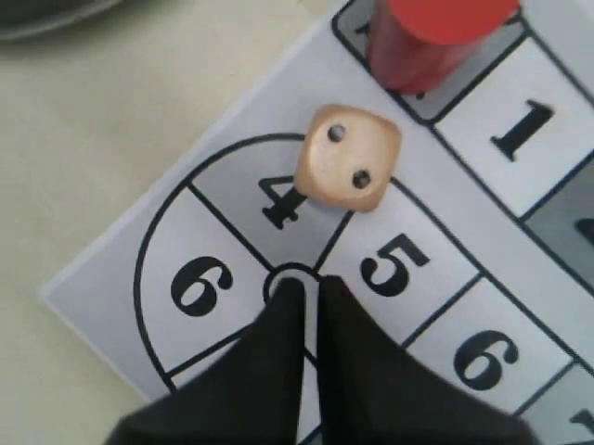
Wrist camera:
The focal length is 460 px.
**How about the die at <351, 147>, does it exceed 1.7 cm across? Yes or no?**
Yes.

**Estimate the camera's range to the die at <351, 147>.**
Approx. 14.0 cm.

